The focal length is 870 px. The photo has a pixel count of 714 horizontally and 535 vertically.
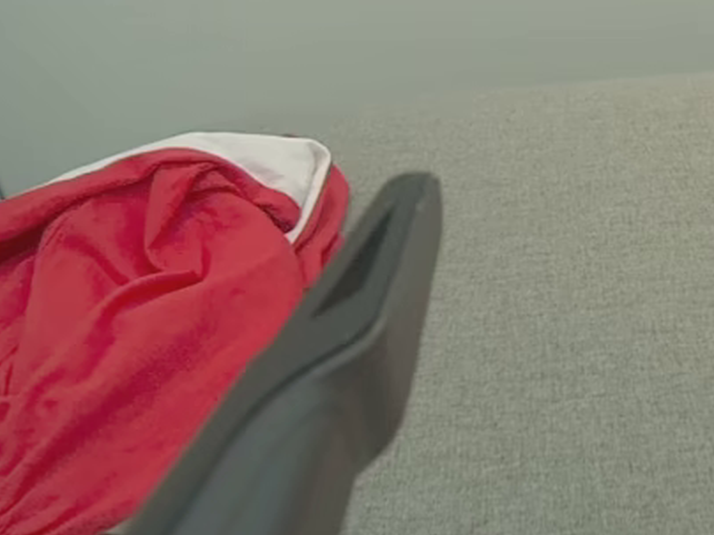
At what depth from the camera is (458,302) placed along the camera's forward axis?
0.346m

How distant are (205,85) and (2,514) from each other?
0.728 m

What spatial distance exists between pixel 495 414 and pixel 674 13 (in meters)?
0.657

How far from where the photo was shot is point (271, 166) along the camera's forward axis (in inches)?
15.15

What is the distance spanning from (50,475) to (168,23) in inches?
28.23

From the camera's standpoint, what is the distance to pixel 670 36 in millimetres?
825

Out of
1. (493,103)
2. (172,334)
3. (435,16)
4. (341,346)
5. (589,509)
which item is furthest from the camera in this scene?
(435,16)

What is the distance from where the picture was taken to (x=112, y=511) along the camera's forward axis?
0.279 meters

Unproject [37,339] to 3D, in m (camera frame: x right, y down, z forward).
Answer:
(-0.105, 0.023, 0.334)

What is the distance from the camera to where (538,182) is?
407mm

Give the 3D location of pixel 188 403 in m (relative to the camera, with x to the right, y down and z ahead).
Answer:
(-0.051, 0.042, 0.302)

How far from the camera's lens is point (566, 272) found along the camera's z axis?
1.126ft

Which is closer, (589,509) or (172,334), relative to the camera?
(589,509)

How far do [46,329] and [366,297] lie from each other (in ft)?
0.887

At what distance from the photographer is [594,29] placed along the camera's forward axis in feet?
2.746

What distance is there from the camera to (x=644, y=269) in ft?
1.093

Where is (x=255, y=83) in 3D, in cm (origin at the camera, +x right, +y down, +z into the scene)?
(-10.3, -19.4, 94.4)

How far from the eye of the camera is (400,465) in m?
0.290

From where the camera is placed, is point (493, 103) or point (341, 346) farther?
point (493, 103)

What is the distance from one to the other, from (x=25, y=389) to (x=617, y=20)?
700mm

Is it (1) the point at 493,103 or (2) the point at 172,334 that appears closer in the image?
(2) the point at 172,334

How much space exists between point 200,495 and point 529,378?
0.241 metres

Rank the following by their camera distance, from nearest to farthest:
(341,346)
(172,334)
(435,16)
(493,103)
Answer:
(341,346)
(172,334)
(493,103)
(435,16)
